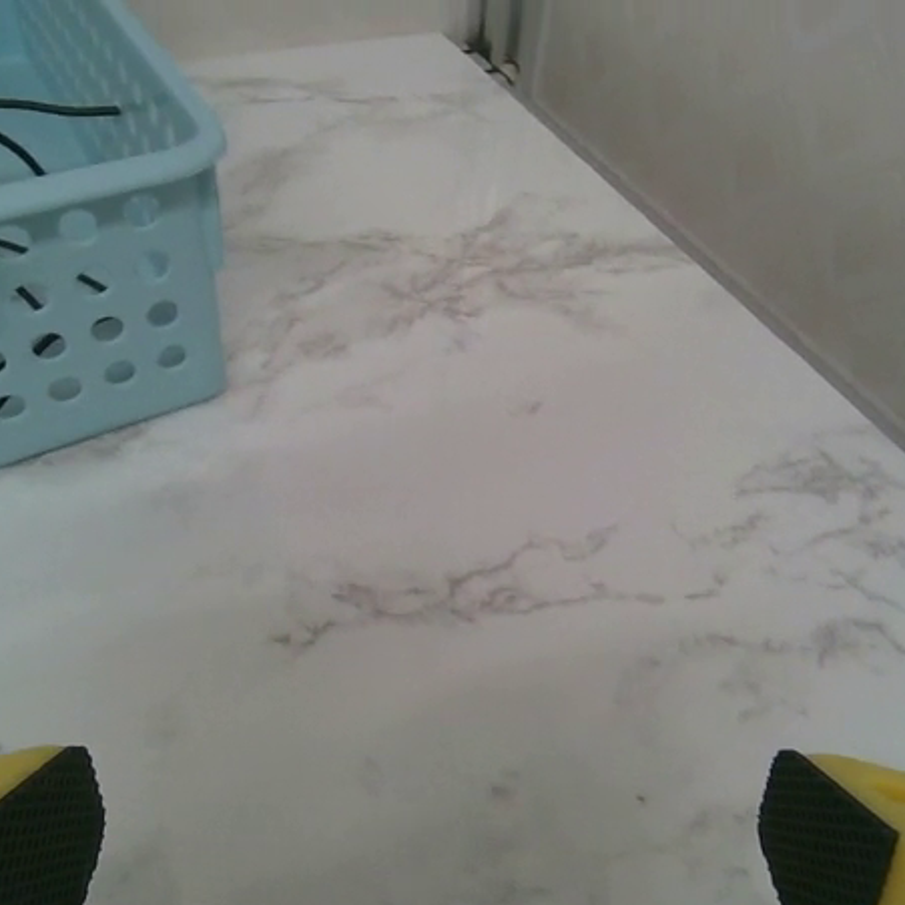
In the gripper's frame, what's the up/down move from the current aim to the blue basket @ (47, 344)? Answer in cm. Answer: Up by 1.8 centimetres
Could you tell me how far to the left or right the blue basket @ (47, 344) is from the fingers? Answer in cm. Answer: Left by 9.7 centimetres
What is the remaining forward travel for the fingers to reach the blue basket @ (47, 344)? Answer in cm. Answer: Roughly 12.5 centimetres
